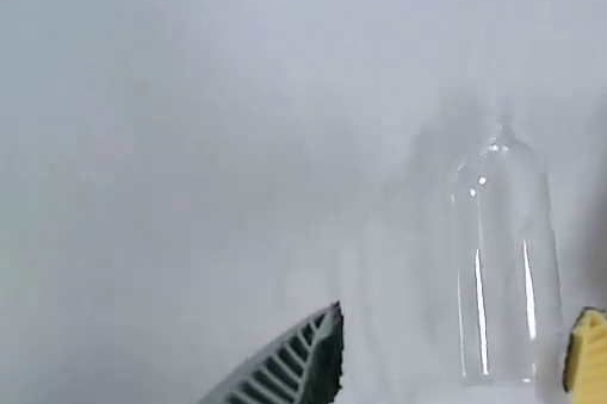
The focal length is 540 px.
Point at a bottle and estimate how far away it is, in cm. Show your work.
Position in the image: (505, 248)
Edge pixels: (496, 121), (515, 381)
Apparent span = sqrt((515 - 496)**2 + (381 - 121)**2) = 261 px
True span ~ 11.3 cm
Depth = focal length * true span / apparent span = 540 * 11.3 / 261 = 23.4 cm
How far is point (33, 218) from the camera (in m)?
0.231
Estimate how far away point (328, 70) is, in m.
0.248
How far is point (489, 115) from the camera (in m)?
0.244
